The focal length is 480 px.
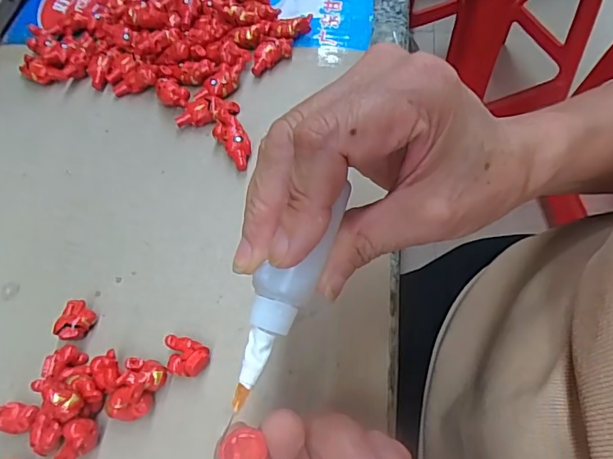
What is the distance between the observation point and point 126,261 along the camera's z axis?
0.280m

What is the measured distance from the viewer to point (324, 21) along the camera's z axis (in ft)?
1.238

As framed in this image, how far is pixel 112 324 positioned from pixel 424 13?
1.244 metres

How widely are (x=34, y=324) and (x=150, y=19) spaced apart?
0.230 m

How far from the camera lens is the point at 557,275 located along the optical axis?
0.930 ft

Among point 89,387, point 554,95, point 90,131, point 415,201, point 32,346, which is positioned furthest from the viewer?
point 554,95

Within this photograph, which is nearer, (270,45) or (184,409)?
(184,409)

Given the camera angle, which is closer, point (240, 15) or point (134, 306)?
point (134, 306)

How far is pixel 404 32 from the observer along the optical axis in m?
0.383

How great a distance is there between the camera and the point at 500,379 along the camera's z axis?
264 millimetres

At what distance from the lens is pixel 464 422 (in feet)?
0.899

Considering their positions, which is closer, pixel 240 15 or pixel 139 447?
pixel 139 447

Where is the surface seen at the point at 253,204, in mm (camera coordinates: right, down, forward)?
(-19, -9, 172)

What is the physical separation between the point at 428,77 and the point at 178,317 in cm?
18.1

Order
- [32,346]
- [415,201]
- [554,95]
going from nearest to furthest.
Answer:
[415,201]
[32,346]
[554,95]

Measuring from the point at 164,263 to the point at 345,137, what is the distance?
0.169 metres

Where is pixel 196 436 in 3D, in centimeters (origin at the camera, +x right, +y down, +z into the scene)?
(-5.4, 10.2, 23.5)

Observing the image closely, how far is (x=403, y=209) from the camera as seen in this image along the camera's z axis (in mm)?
174

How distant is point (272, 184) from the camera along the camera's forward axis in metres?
0.168

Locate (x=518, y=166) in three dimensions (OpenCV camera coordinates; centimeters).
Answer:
(8.2, -2.4, 18.7)

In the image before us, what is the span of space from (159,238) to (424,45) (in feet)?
4.195

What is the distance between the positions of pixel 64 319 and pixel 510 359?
243 mm

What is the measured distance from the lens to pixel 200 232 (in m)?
0.288
